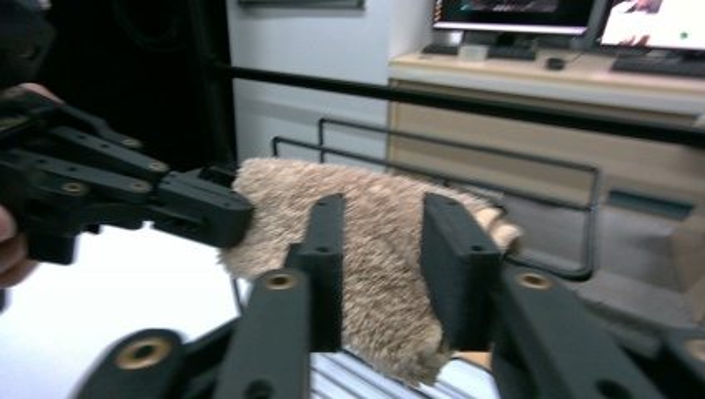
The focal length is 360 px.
From the camera, how far is the point at column 341, row 103? Reply in plain English. Answer: It's roughly 5.1 ft from the lens.
What depth would a depth sensor at the camera report for the point at column 17, row 138? Reply in plain English. Answer: That's 0.5 ft.
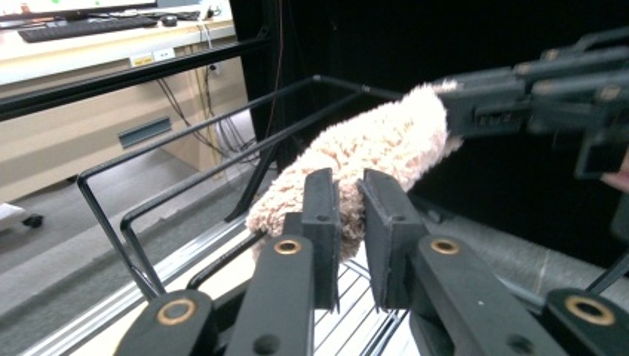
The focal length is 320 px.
From the camera, how far is the point at column 183, row 233? Reply in plain English. Answer: It's roughly 4.4 ft from the lens.
What depth would a depth sensor at the camera report for the point at column 583, row 215? Reply in plain English. Answer: That's 3.3 ft.
